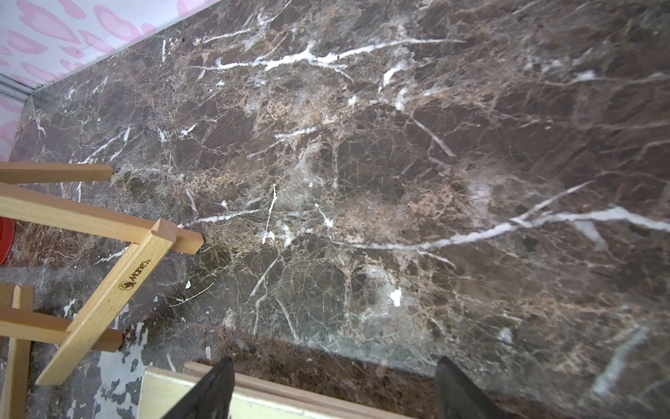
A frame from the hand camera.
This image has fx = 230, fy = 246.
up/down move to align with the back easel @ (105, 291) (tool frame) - Down: 67 mm.
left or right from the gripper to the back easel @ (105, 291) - Left.
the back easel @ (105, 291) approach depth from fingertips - 95 mm.
